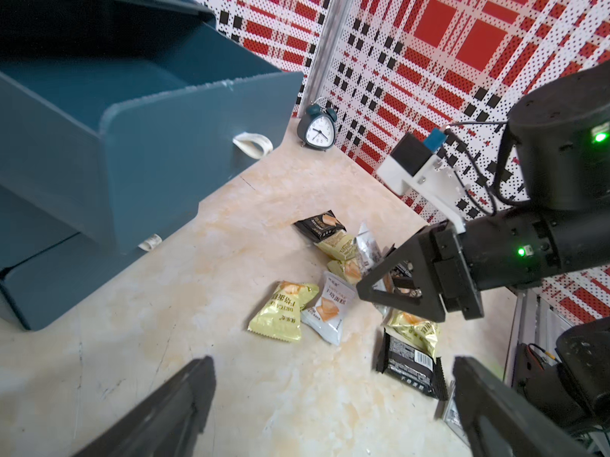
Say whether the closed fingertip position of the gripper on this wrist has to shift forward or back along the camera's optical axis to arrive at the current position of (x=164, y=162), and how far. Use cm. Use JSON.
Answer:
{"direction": "forward", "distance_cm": 2.9}

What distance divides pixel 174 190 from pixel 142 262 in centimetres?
20.0

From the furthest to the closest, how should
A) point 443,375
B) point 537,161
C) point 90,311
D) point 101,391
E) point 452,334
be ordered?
point 452,334 → point 443,375 → point 90,311 → point 101,391 → point 537,161

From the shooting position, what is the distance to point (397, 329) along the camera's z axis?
0.343 m

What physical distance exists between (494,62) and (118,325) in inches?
28.41

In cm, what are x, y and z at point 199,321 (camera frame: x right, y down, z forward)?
(-10.5, 8.9, 27.7)

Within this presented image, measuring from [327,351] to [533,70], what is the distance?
23.81 inches

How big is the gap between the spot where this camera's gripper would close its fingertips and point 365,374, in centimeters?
22.9

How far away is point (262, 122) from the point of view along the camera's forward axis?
0.200 m

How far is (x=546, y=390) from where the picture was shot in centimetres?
29.3

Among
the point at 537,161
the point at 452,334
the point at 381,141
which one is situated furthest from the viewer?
the point at 381,141

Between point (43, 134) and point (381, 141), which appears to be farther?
point (381, 141)

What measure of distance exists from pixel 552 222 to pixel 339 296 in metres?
0.229

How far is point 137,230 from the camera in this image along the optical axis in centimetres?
13.2

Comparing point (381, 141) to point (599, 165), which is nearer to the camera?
point (599, 165)

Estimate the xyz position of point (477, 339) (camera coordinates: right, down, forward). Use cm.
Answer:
(27.4, 16.4, 38.1)

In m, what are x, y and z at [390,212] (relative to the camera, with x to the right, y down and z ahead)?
(0.198, -0.034, 0.571)

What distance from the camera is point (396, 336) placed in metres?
0.338

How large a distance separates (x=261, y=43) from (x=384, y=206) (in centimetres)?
47.1

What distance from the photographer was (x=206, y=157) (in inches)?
6.03

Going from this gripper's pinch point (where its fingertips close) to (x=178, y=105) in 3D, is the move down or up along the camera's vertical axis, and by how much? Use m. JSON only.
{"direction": "up", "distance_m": 0.098}

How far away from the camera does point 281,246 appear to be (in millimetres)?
386

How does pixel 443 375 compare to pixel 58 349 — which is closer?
pixel 58 349

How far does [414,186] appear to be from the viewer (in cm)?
21.8

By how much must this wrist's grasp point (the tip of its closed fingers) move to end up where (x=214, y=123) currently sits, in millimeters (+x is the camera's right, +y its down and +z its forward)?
(-58, -103, 50)

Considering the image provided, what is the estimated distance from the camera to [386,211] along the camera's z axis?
56.8 cm

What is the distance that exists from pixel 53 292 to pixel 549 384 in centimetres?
52.0
